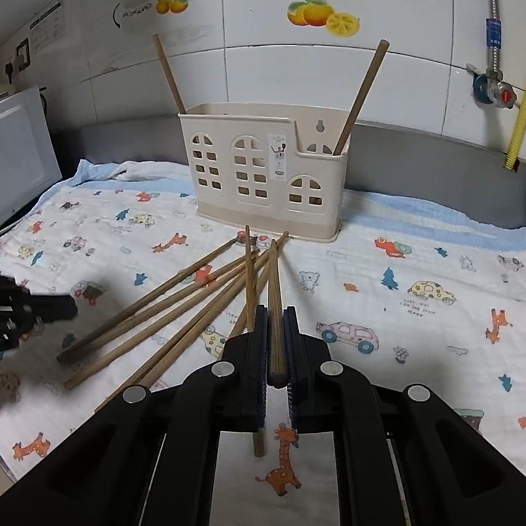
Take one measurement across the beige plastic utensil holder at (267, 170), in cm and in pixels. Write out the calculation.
Actual size ≈ 15.6 cm
Edge pixels: (256, 229), (265, 103)
Apparent size = √((265 − 256)² + (229 − 103)²) = 126 px
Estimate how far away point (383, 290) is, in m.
0.27
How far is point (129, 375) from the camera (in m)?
0.20
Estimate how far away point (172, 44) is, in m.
0.37
